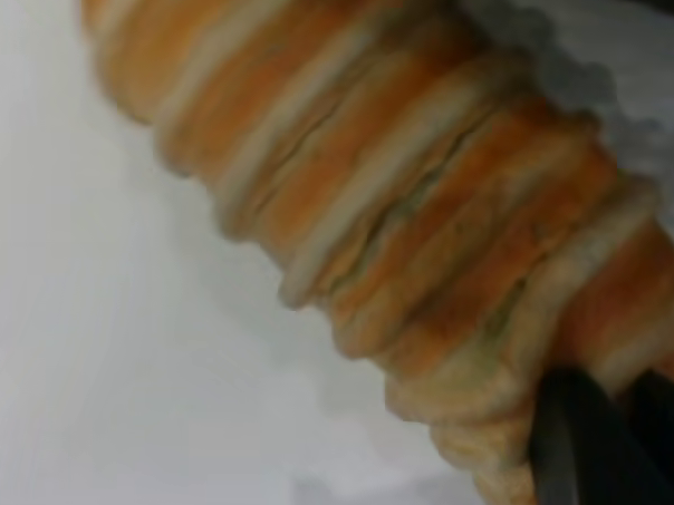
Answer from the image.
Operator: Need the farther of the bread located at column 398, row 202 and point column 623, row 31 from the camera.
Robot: Point column 623, row 31, by depth.
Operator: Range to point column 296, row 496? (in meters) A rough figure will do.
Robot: Its depth is about 0.17 meters.
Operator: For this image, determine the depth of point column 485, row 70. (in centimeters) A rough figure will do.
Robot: Close to 11 centimeters.
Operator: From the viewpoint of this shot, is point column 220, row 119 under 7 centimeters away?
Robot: Nope
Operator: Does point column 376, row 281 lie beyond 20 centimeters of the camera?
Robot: Nope
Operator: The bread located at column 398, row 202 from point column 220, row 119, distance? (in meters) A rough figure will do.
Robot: My estimate is 0.03 meters.
